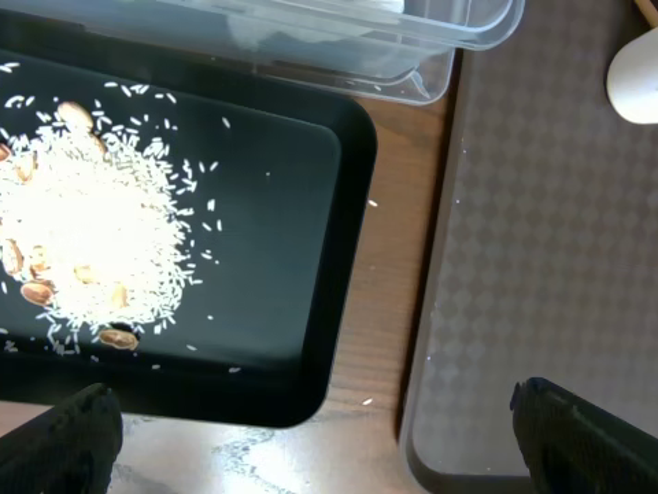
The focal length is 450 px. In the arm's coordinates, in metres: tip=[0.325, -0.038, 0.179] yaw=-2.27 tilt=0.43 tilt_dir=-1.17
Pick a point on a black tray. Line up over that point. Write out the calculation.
Black tray: at (284, 185)
Going straight down, the gripper lands at: (249, 280)
Error right in the picture ≈ 0.021 m
Error up in the picture ≈ 0.058 m
Picture right, in the arm's axes = (cos(yaw), sin(yaw)) = (cos(-2.27), sin(-2.27)) = (-0.644, -0.765)
Picture up, in the arm's axes = (-sin(yaw), cos(yaw)) = (0.765, -0.644)
Move = error right × picture right + error up × picture up = 0.021 × (-0.644, -0.765) + 0.058 × (0.765, -0.644) = (0.031, -0.053) m
Goal = tip + move = (0.325, -0.038) + (0.031, -0.053) = (0.356, -0.091) m
Distance to move = √(0.031² + (-0.053)²) = 0.061 m
Lined up to begin with (within 0.02 m)? 0.061 ≥ 0.02, so no
